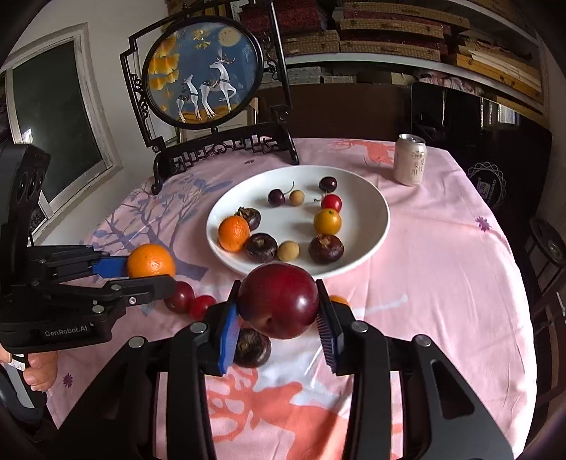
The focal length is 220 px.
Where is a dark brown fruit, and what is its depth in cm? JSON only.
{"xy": [325, 248], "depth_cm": 24.3}
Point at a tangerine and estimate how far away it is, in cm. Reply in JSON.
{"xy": [150, 259], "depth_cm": 14.0}
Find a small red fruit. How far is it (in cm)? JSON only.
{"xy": [199, 305], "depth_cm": 21.0}
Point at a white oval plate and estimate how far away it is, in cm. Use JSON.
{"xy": [364, 213], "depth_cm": 30.2}
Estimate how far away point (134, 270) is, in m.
0.135
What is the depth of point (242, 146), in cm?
53.5
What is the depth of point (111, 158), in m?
1.054
